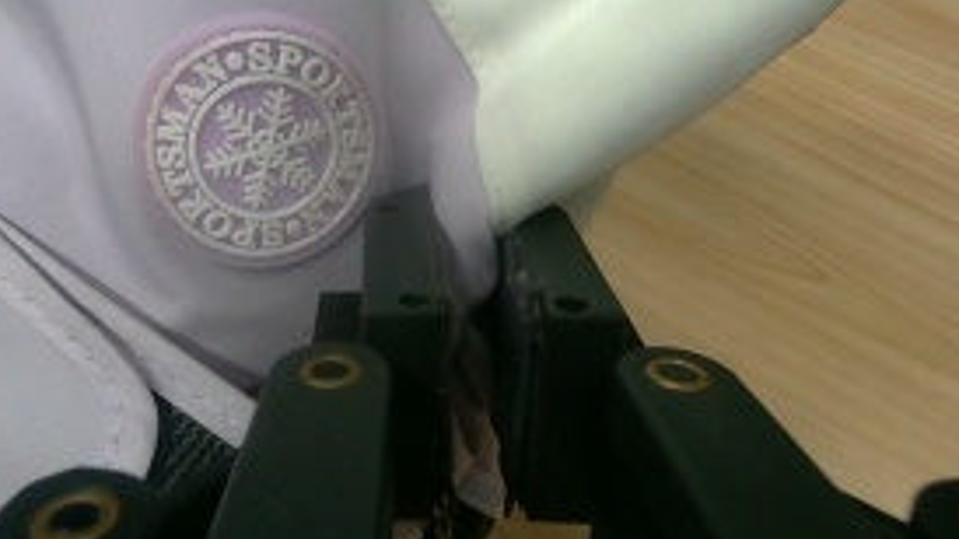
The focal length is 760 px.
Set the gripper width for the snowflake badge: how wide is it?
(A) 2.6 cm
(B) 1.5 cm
A
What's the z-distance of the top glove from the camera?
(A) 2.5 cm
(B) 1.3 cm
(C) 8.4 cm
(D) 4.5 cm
C
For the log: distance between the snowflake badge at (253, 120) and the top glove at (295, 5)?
1.4 cm
